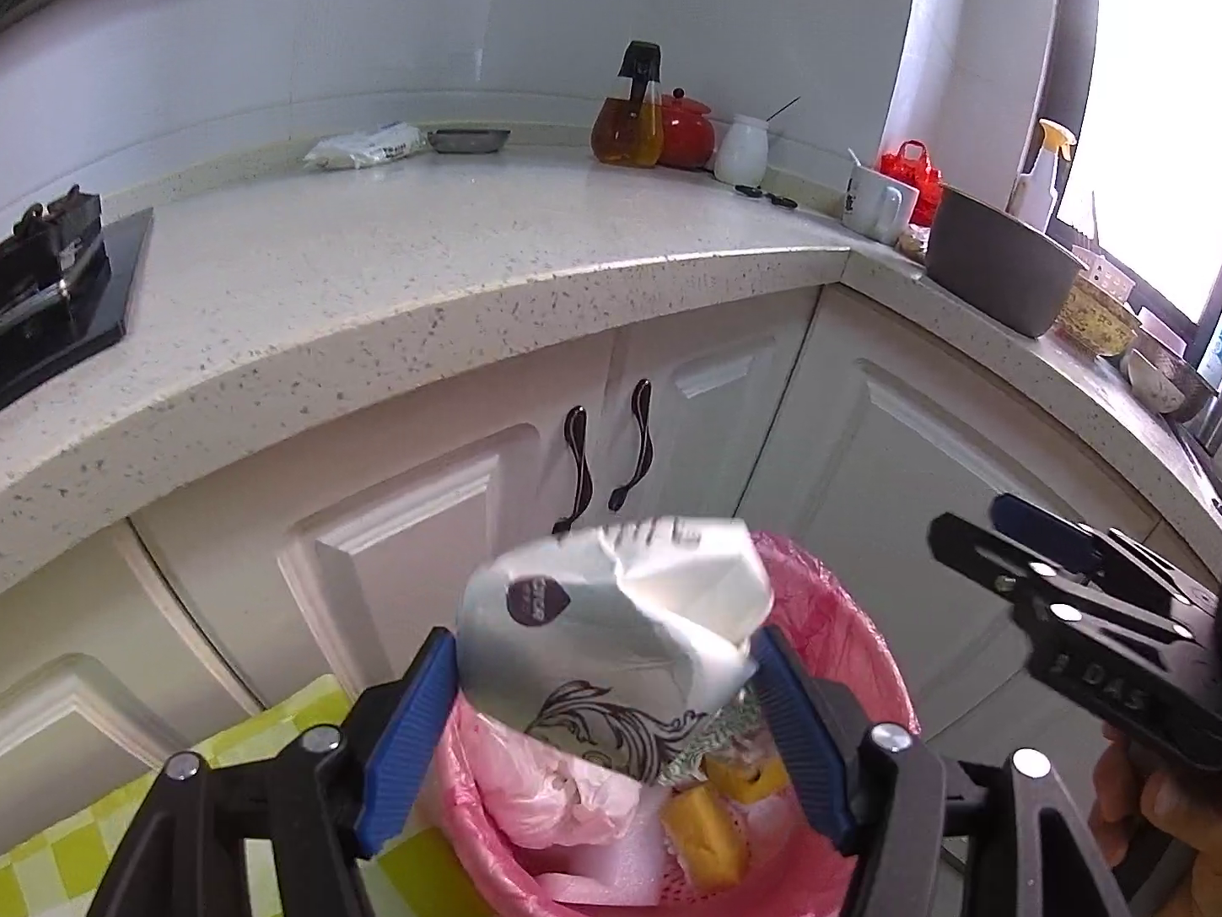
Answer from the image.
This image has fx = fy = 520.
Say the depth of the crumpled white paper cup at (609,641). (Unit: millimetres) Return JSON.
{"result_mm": 106}
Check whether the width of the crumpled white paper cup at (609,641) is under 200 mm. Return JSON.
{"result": true}
